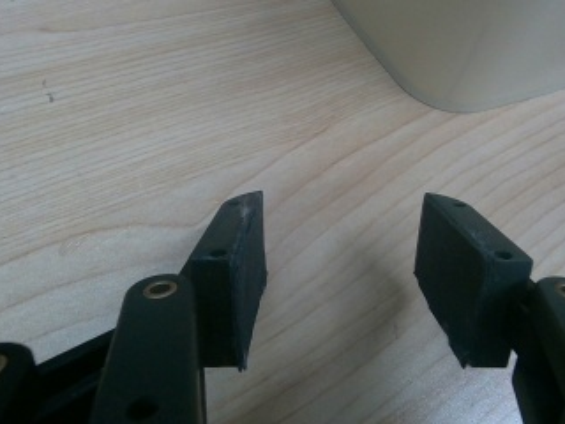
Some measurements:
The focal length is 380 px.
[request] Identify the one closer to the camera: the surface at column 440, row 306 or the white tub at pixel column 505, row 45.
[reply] It looks like the surface at column 440, row 306 is nearer.
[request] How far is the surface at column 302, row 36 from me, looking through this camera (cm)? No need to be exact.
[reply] About 16 centimeters from the camera.
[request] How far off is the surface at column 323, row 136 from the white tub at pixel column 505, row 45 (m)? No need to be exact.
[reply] Roughly 0.07 meters in a straight line.
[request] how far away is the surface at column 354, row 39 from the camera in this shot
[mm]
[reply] Estimated at 165 millimeters.
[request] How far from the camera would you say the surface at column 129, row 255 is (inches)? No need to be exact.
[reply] It's 5 inches away.
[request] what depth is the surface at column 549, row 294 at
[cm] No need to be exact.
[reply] The camera is 6 centimeters from the surface at column 549, row 294.
